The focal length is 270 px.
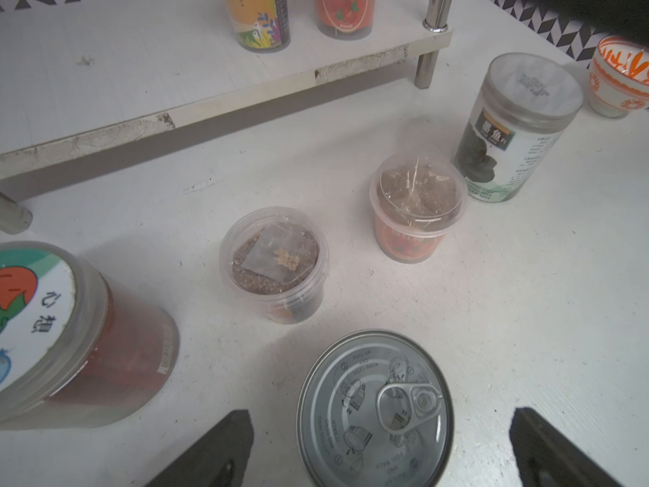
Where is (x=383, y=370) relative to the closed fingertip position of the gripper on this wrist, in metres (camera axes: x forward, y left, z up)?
(0.043, -0.015, -0.005)

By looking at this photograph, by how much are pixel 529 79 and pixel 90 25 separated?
0.412 metres

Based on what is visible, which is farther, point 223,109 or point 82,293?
point 223,109

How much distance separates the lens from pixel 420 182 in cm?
21.4

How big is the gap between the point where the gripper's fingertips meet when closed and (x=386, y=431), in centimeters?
4.3

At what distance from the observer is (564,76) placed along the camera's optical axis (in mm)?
218

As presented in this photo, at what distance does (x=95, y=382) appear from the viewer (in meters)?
0.164

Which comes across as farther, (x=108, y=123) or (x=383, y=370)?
(x=108, y=123)

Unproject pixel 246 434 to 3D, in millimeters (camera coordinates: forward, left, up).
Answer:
(91, 25, -59)

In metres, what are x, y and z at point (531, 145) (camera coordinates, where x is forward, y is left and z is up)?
(0.216, -0.180, 0.080)

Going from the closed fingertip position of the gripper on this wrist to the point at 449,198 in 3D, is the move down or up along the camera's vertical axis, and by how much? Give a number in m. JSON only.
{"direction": "up", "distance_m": 0.089}

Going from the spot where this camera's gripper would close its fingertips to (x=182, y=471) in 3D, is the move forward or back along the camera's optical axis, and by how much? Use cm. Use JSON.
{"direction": "back", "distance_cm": 2.3}

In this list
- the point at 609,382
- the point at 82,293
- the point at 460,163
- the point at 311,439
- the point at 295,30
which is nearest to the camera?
the point at 311,439

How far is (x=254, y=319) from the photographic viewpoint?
232 mm

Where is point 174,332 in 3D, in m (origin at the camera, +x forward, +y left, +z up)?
(0.225, 0.111, -0.064)

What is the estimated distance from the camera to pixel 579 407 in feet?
0.582

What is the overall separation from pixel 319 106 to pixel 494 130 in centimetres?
21.4

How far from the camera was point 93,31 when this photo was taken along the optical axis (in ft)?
1.024

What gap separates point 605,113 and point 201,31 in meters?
0.513

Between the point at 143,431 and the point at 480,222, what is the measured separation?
32.5 cm

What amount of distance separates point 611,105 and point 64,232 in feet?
2.067

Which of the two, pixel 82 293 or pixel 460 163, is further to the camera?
pixel 460 163

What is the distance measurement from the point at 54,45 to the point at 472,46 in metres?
0.520

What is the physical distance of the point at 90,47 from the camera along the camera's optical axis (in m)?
0.300

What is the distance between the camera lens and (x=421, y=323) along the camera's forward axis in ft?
0.721

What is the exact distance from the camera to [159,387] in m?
0.209

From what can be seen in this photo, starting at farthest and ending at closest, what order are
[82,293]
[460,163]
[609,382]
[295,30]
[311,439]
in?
[295,30] > [460,163] > [609,382] > [82,293] > [311,439]
